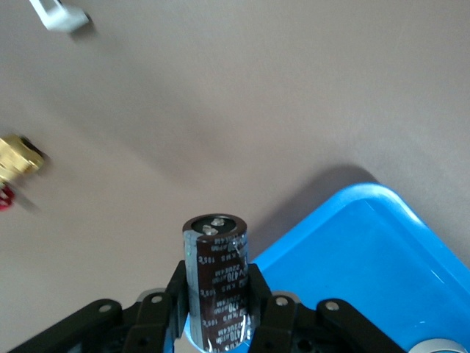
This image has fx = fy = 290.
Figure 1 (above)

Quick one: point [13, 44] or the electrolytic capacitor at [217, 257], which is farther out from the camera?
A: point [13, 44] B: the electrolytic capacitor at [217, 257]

A

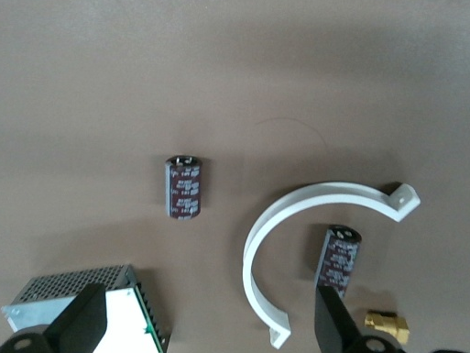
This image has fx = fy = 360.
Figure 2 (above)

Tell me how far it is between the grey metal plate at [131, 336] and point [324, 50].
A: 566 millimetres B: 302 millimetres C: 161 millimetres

B

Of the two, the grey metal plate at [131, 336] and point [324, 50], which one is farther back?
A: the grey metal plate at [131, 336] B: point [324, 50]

A

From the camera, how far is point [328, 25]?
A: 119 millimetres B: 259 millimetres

B

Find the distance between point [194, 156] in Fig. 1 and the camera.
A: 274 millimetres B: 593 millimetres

A

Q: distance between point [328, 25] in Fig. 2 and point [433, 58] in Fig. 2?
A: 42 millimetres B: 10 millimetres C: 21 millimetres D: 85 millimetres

D

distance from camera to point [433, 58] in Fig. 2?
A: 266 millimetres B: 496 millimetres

A

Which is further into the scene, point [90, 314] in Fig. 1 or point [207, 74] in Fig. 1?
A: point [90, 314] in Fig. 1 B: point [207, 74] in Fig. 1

B

